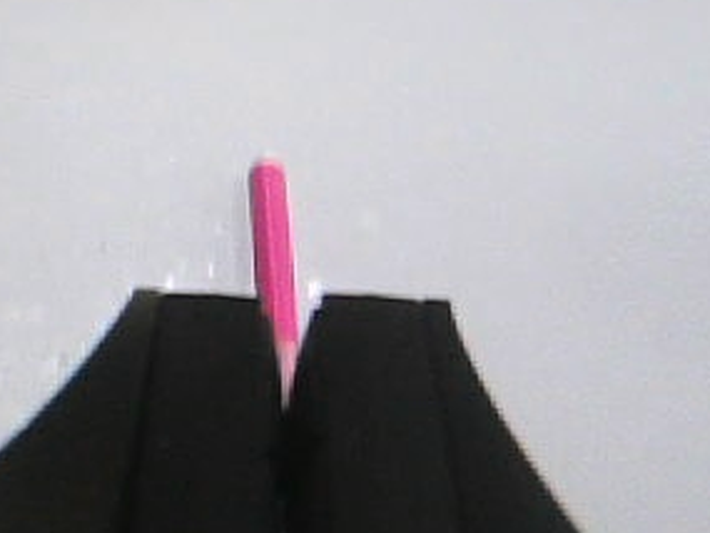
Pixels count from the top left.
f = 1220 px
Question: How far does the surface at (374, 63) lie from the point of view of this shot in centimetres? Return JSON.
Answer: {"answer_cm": 56.7}

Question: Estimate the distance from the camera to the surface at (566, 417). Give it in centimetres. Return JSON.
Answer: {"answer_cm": 46.2}

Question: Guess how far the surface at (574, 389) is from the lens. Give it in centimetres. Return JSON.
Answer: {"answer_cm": 47.0}

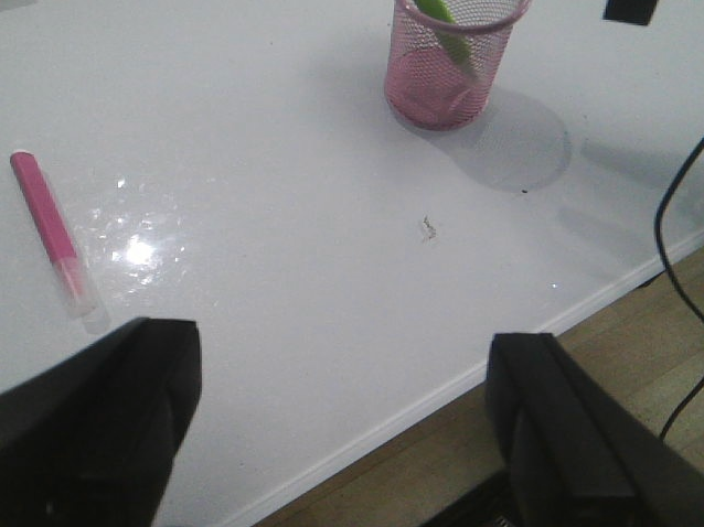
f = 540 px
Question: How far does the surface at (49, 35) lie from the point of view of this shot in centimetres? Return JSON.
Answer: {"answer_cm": 42.7}

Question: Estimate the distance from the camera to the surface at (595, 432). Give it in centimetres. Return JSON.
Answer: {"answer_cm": 8.1}

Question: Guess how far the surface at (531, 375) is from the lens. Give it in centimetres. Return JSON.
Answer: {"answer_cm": 9.4}

